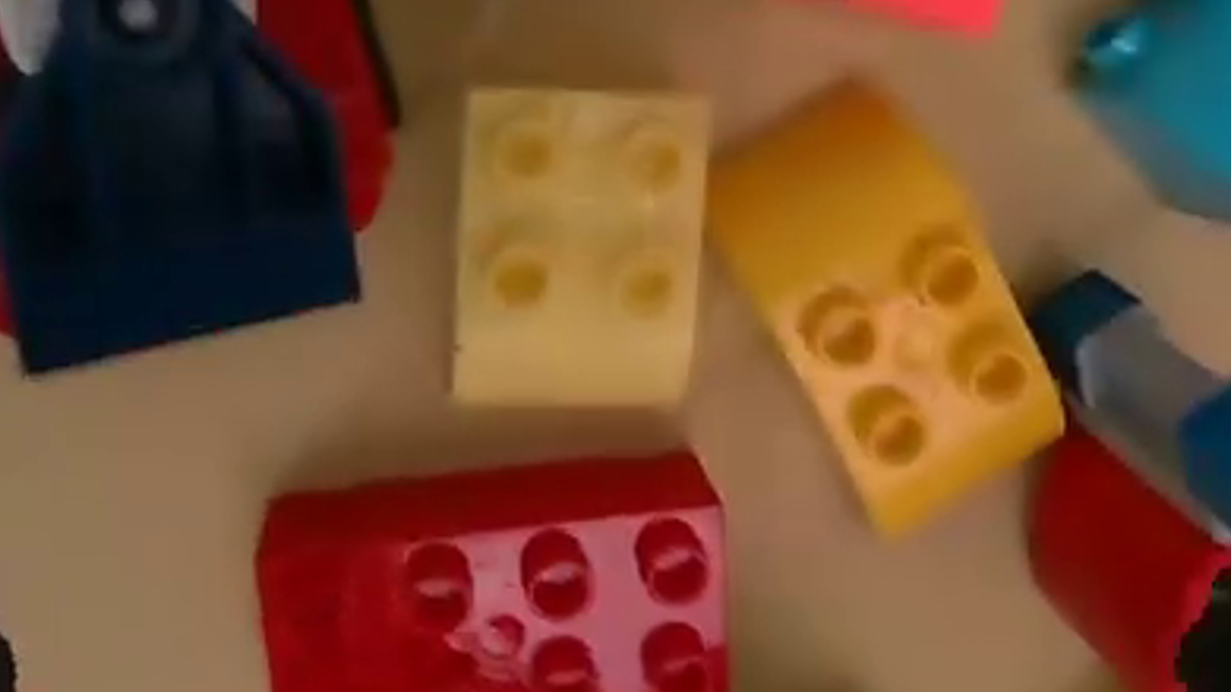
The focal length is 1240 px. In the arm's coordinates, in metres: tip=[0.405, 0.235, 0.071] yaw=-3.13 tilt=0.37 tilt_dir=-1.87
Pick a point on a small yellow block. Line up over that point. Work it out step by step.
Small yellow block: at (579, 200)
Spot straight below the gripper: (525, 389)
Error right in the image: about 0.007 m
Error up in the image: about 0.025 m
Image right, in the arm's axes = (cos(yaw), sin(yaw)) = (cos(-3.13), sin(-3.13)) = (-1.000, -0.012)
Image up, in the arm's axes = (-sin(yaw), cos(yaw)) = (0.012, -1.000)
Move = error right * image right + error up * image up = 0.007 * (-1.000, -0.012) + 0.025 * (0.012, -1.000) = (-0.007, -0.025) m
Goal = tip + move = (0.405, 0.235) + (-0.007, -0.025) = (0.398, 0.210) m
Distance to move = sqrt((-0.007)^2 + (-0.025)^2) = 0.026 m
Already lined up (within 0.02 m)? 0.026 >= 0.02, so no
